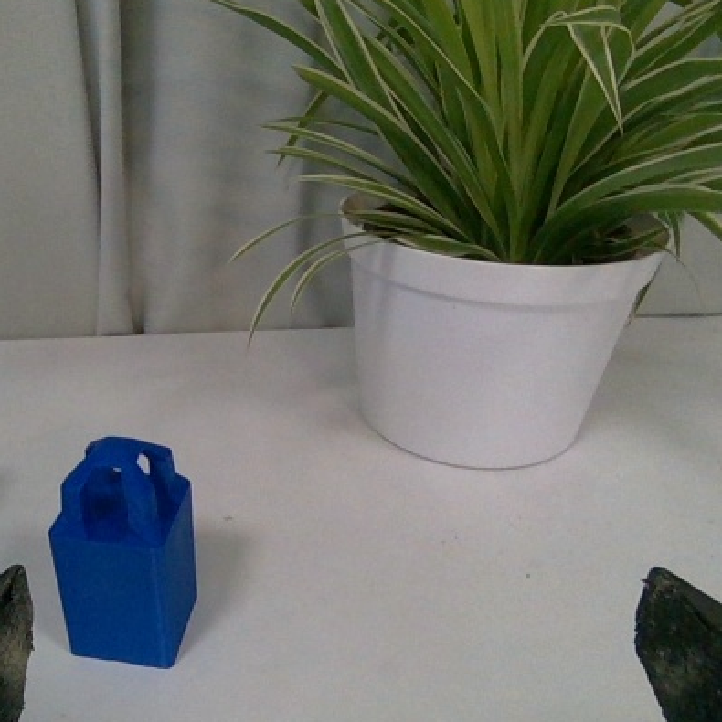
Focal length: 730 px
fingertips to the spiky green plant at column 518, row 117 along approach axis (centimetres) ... 30.9
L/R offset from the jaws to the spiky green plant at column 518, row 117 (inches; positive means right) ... 4.7
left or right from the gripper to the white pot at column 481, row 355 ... right
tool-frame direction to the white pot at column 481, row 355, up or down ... down
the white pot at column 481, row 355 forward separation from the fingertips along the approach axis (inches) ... 11.2
